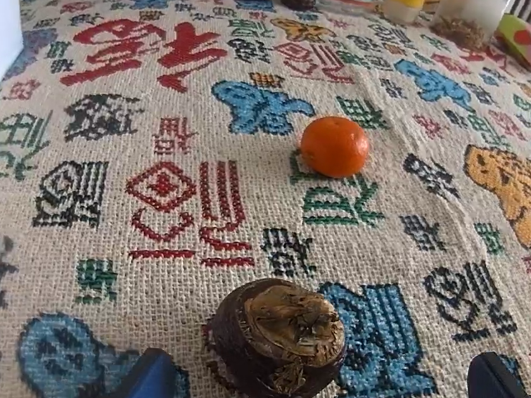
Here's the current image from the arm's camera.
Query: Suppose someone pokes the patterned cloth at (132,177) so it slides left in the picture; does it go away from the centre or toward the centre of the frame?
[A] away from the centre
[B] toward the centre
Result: A
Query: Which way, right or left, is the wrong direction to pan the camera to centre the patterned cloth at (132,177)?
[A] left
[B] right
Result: B
